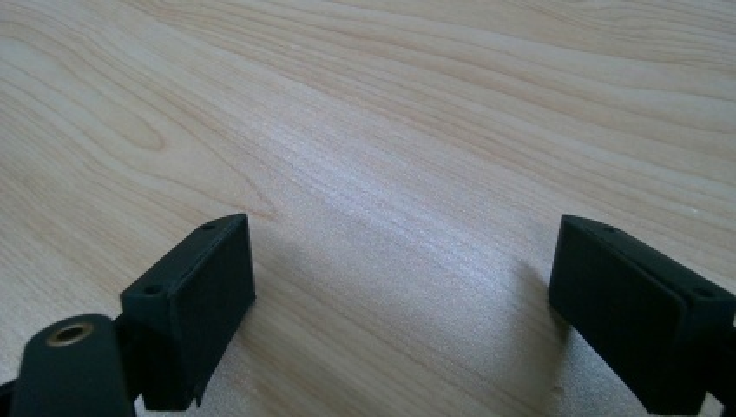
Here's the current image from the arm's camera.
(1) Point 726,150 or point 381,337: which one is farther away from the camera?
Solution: point 726,150
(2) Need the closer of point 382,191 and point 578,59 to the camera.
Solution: point 382,191
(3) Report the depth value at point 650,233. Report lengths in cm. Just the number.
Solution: 11.0
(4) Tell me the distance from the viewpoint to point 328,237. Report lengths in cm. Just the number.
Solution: 11.0
